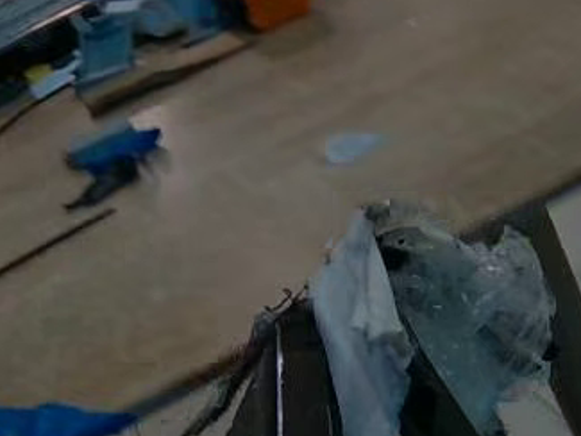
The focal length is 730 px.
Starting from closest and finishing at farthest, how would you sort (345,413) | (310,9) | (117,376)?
(345,413)
(117,376)
(310,9)

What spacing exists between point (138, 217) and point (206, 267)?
0.07m

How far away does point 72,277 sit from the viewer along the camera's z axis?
0.35 m

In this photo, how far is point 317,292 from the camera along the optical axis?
9.8cm

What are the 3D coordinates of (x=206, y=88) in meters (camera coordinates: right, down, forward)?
(-0.059, -0.091, 0.507)

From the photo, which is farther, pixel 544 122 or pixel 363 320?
pixel 544 122

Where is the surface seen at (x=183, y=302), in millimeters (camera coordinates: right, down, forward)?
(-45, 35, 302)

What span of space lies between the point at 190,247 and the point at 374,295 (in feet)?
0.83

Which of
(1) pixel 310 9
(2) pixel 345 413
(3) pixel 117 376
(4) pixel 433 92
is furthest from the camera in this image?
(1) pixel 310 9

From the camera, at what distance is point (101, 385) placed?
27.8 cm

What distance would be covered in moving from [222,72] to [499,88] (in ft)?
0.71

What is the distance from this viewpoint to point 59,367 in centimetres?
29.4

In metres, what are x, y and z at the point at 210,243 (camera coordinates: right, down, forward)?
(-0.037, 0.012, 0.333)

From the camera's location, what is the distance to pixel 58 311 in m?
0.33

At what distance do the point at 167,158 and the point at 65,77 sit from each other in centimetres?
22.7

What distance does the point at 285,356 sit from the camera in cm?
8.4

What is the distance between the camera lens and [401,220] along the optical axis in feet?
0.38

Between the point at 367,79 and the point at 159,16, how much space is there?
10.04 inches

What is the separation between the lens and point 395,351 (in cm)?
8.1

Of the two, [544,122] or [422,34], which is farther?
[422,34]

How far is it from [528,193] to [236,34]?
0.34m

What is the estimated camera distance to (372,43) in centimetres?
48.2
